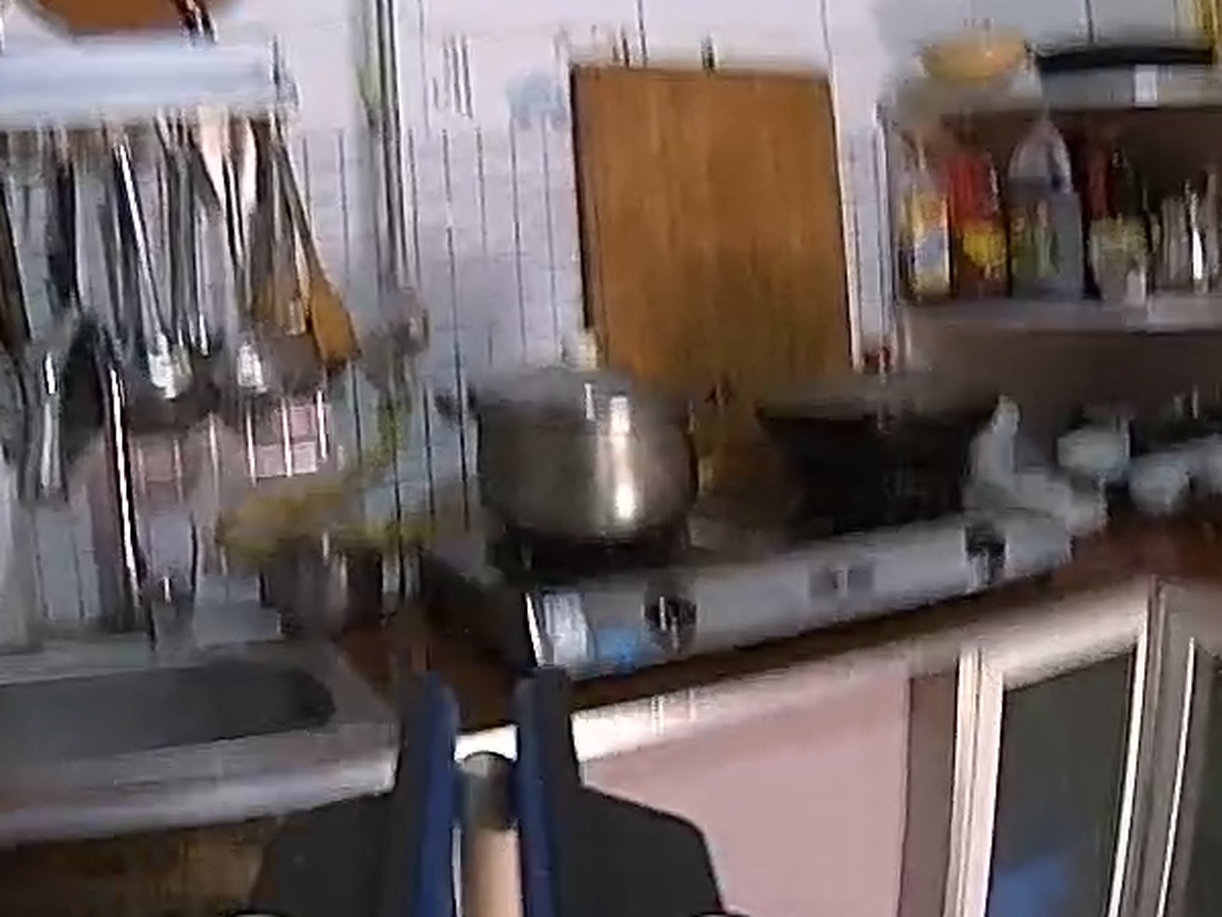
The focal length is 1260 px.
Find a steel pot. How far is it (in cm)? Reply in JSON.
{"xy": [579, 461], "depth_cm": 129.9}
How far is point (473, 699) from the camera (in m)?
1.167
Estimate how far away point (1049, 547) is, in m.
1.381
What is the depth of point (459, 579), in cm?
135.6
